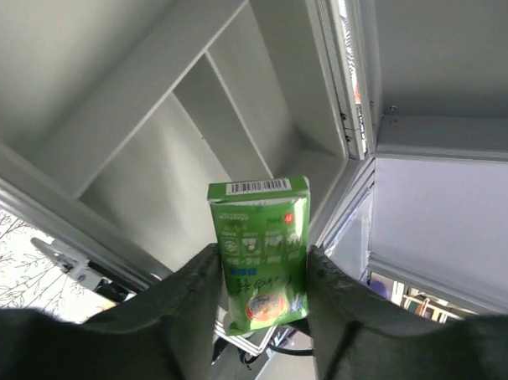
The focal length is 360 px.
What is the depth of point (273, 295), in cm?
13.4
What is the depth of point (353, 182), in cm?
26.0
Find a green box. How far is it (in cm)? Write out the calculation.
Pixel: (258, 208)
Opposite edges: (222, 259), (306, 252)
Apparent size = √((306 - 222)² + (259 - 252)²) = 84 px
Actual size ≈ 3.0 cm
Distance = focal length · actual size / apparent size = 360 · 3.0 / 84 = 12.9 cm
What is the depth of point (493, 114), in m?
0.24
